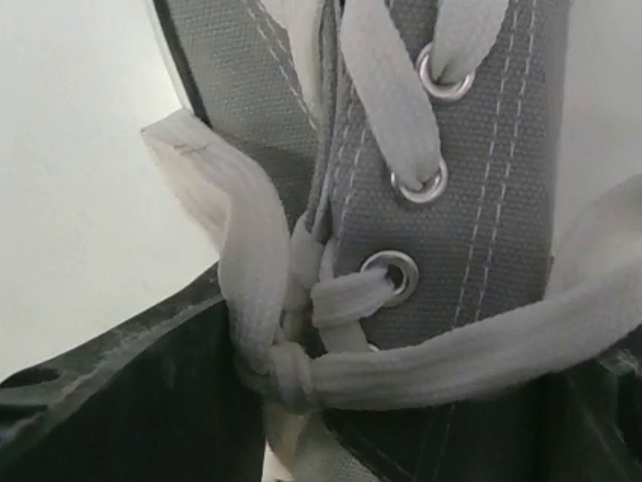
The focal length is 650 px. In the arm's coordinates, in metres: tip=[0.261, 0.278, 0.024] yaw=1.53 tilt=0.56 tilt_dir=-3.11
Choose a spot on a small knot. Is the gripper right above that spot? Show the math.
Small knot: pixel (290, 360)
Where the gripper would land: (396, 263)
Gap right in the picture ≈ -0.013 m
Gap up in the picture ≈ 0.007 m, ignoring height (the point only appears below the landing spot because of the viewpoint)
Picture right, in the arm's axes = (cos(yaw), sin(yaw)) = (cos(1.53), sin(1.53)) = (0.041, 0.999)
Picture up, in the arm's axes = (-sin(yaw), cos(yaw)) = (-0.999, 0.041)
Move = gap right × picture right + gap up × picture up = -0.013 × (0.041, 0.999) + 0.007 × (-0.999, 0.041) = (-0.008, -0.013) m
Goal = tip + move = (0.261, 0.278) + (-0.008, -0.013) = (0.253, 0.265) m
Distance to move = √((-0.008)² + (-0.013)²) = 0.015 m
Lined up (within 0.02 m)? 0.015 < 0.02, so yes
